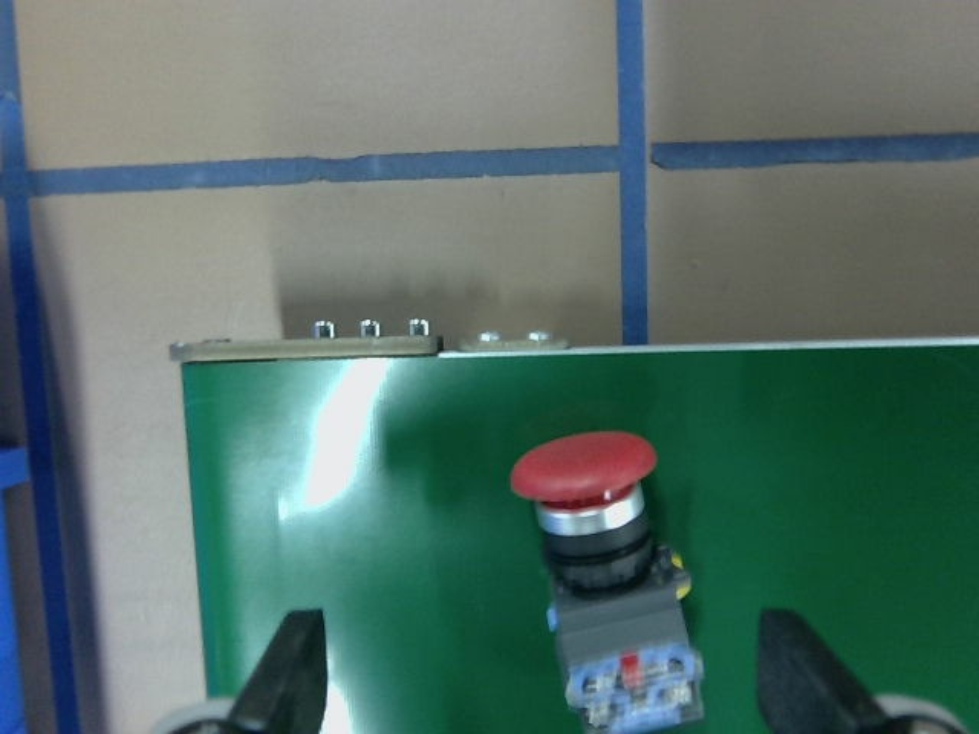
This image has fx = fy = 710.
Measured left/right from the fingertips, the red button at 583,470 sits 0.013 m right.
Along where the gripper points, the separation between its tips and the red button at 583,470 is 0.046 m.
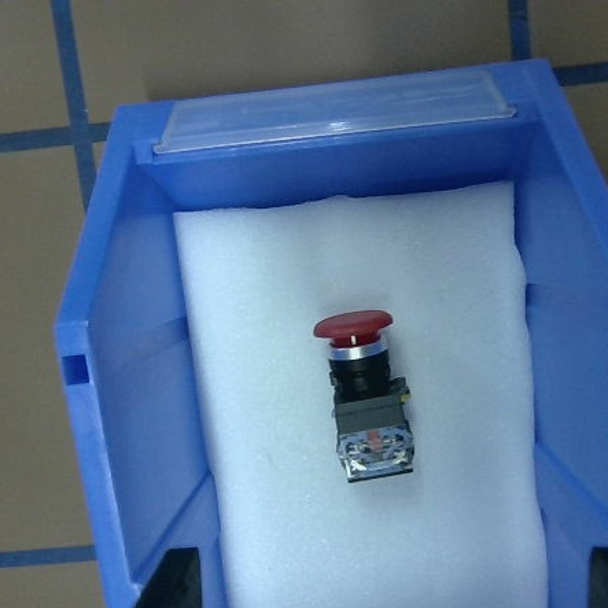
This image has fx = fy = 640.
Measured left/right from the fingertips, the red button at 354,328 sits 0.012 m left.
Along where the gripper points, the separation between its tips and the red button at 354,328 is 0.134 m.
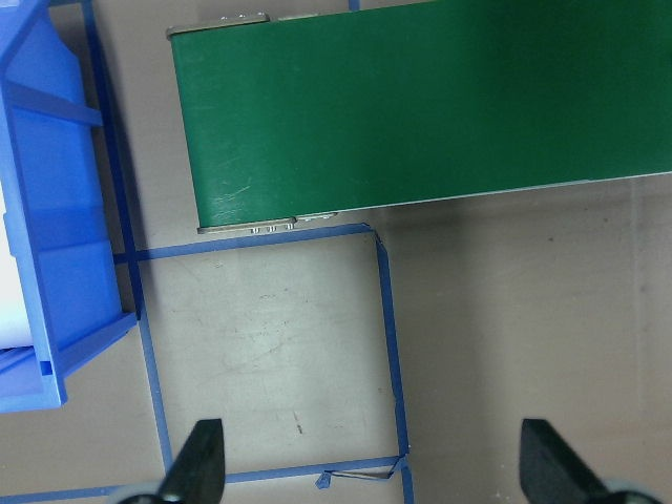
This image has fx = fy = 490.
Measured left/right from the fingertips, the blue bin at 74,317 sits 0.224 m left.
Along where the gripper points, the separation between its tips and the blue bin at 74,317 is 0.223 m.
